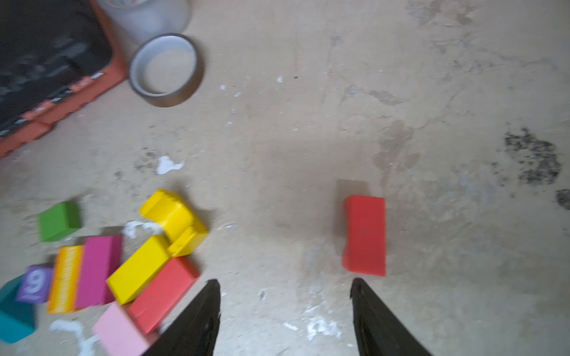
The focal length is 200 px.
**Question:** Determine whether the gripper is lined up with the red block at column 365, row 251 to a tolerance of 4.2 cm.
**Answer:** No.

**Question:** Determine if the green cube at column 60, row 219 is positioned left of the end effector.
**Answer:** Yes.

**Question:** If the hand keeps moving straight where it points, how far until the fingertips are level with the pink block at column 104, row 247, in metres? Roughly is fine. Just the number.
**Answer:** 0.09

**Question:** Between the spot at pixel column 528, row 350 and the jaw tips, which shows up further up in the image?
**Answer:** The jaw tips.

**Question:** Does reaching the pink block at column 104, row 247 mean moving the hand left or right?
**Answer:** left

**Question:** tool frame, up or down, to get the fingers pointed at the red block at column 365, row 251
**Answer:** down

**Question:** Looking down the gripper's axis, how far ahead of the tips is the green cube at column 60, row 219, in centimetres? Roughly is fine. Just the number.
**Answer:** 11

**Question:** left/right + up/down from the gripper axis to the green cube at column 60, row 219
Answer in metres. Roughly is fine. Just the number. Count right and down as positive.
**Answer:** -0.23, 0.05

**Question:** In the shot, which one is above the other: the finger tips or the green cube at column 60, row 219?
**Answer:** The green cube at column 60, row 219.

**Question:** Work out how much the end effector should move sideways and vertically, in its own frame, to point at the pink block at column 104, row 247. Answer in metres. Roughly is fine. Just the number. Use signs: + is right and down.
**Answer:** -0.18, 0.06

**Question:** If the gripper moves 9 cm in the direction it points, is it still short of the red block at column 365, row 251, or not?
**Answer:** No.

